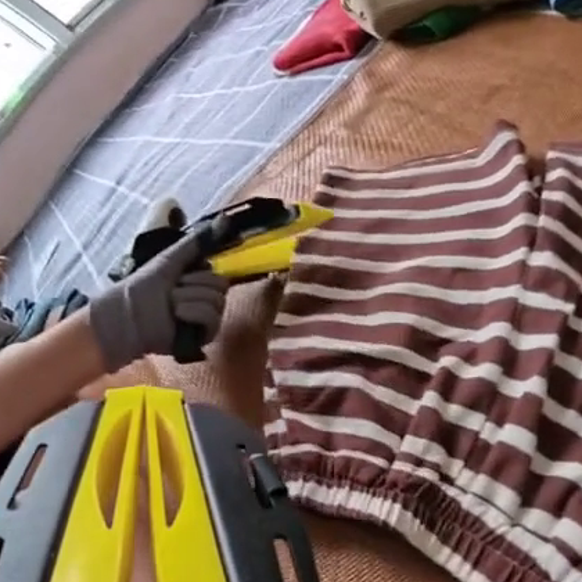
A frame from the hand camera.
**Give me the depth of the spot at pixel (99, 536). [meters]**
approximately 0.057 meters

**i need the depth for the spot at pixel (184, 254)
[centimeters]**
approximately 35.7 centimeters

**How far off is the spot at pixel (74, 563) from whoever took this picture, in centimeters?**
approximately 5.0 centimeters

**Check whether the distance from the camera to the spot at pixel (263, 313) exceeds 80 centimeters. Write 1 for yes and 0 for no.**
0

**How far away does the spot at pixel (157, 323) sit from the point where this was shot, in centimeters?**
approximately 33.7 centimeters

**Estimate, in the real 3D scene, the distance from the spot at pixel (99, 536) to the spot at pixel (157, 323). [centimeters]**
approximately 29.3 centimeters

